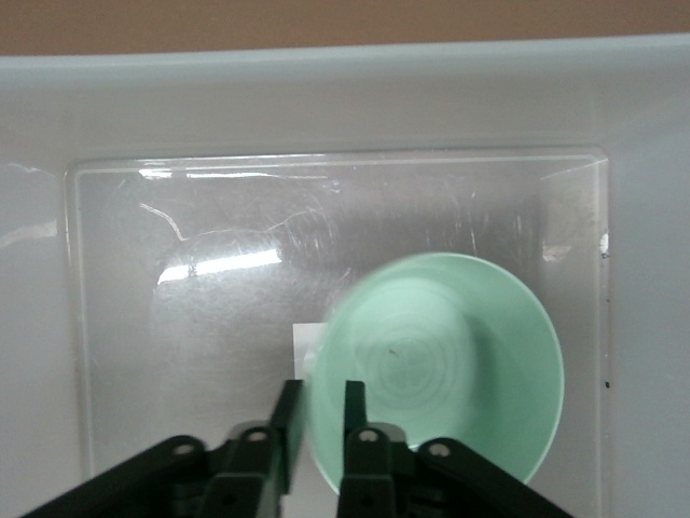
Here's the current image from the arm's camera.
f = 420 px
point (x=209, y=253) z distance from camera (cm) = 22.8
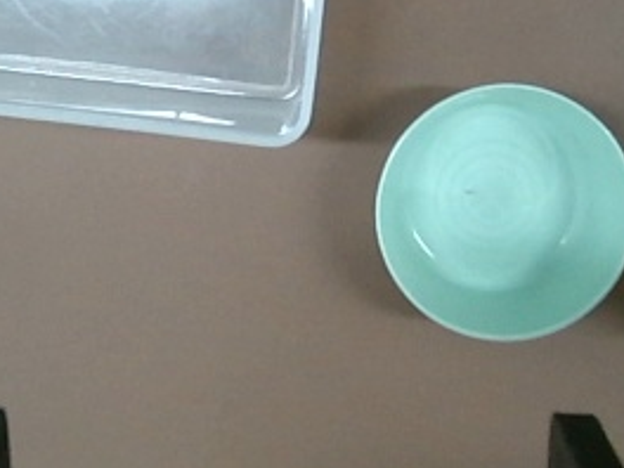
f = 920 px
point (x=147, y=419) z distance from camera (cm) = 49.3
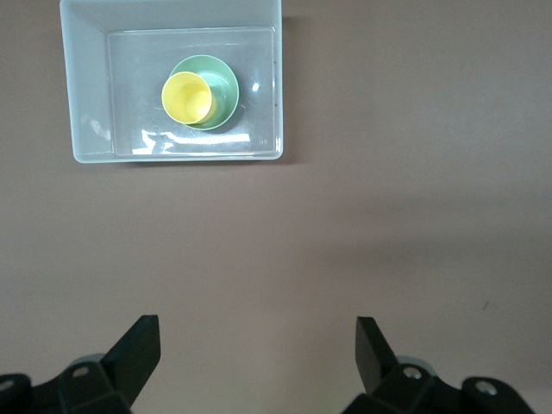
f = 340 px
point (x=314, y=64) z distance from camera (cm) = 57.2
